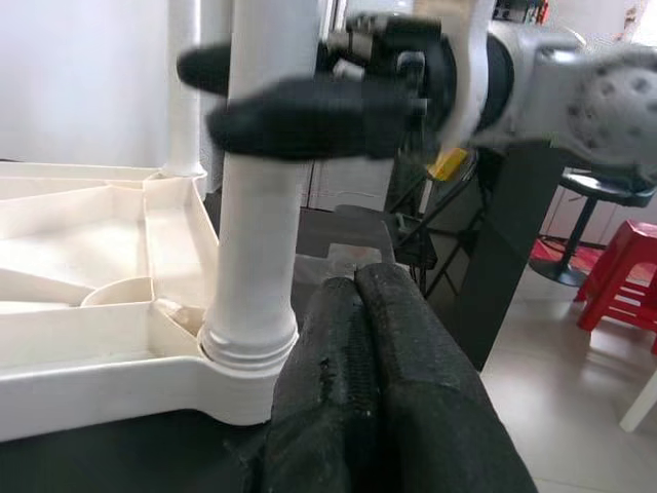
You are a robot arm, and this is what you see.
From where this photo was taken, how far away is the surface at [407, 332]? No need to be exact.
About 68 millimetres.

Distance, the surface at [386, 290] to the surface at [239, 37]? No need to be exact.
About 168 millimetres.

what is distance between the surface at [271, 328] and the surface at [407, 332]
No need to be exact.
About 200 millimetres.

